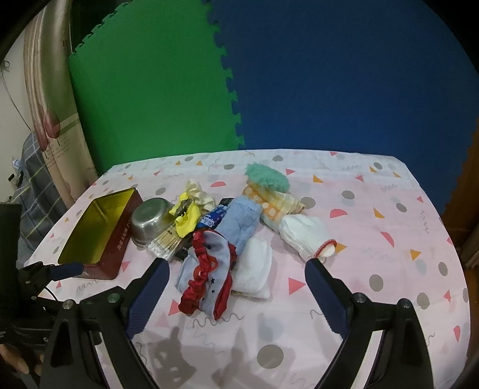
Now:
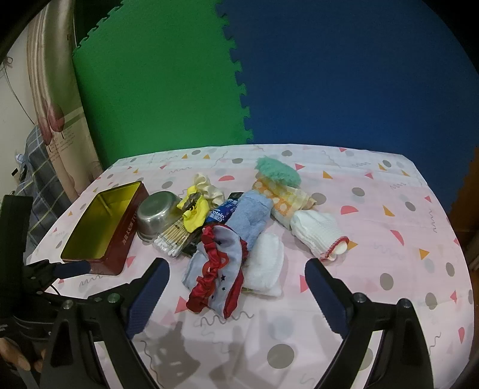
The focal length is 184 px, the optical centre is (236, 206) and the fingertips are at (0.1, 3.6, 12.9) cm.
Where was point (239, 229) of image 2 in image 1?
[229, 234]
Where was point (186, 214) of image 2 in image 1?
[178, 220]
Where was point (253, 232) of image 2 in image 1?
[243, 237]
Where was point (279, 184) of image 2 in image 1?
[268, 189]
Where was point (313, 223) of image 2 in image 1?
[301, 227]
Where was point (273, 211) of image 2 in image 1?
[262, 216]
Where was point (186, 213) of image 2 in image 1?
[178, 219]
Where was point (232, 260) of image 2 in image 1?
[221, 264]
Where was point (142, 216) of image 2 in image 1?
[136, 222]
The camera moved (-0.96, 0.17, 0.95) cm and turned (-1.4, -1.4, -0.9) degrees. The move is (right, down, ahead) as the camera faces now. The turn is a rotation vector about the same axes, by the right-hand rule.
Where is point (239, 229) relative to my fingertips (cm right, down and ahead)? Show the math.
Same point in image 1: (229, 234)
Lens distortion: small
With the camera's turn undone = (229, 234) rotated by (1.4, 1.4, 0.9) degrees = (233, 229)
Parallax in x = 233 − 239 = -6 px, too small to triangulate
Depth by eye ≈ 26.5 cm
Right of the camera = (x − centre x) × depth ÷ focal length = (239 − 236) × 26.5 ÷ 184 = 0.4 cm
Down from the camera = (y − centre y) × depth ÷ focal length = (229 − 206) × 26.5 ÷ 184 = 3.3 cm
From the fingertips = (right, down, depth) − fingertips = (0.4, 3.3, 26.5) − (0.1, 3.6, 12.9) = (0.3, -0.3, 13.6) cm
Would closing now pinch that exact spot? no
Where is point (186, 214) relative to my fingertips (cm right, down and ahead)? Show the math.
Same point in image 1: (178, 220)
Lens distortion: small
With the camera's turn undone = (178, 220) rotated by (1.4, 1.4, 0.9) degrees = (183, 215)
Parallax in x = 183 − 186 = -3 px, too small to triangulate
Depth by eye ≈ 30.0 cm
Right of the camera ≈ -8.4 cm
Down from the camera ≈ 1.3 cm
From the fingertips = (right, down, depth) − fingertips = (-8.4, 1.3, 30.0) − (0.1, 3.6, 12.9) = (-8.5, -2.3, 17.1) cm
Would closing now pinch that exact spot? no
